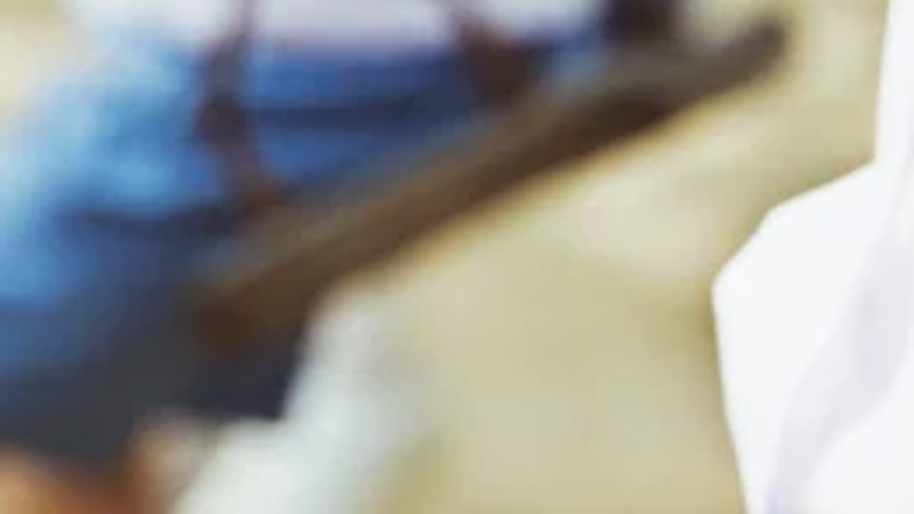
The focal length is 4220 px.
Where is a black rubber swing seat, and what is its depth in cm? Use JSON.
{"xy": [460, 180], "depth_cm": 199.5}
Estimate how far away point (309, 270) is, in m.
1.946
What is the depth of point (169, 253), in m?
2.063
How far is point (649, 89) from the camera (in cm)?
210.4
